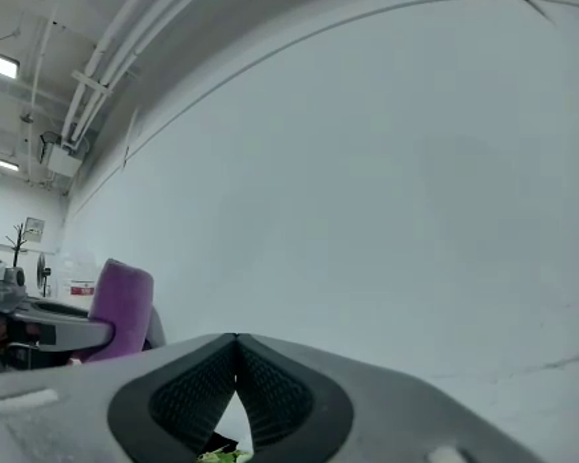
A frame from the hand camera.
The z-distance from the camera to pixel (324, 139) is 0.537m.
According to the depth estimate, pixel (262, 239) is 0.547m from the camera.
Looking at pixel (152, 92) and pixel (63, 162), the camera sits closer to pixel (152, 92).
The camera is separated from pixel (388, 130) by 0.469m.
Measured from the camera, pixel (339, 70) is 0.565m away.
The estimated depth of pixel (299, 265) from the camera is 0.489m.
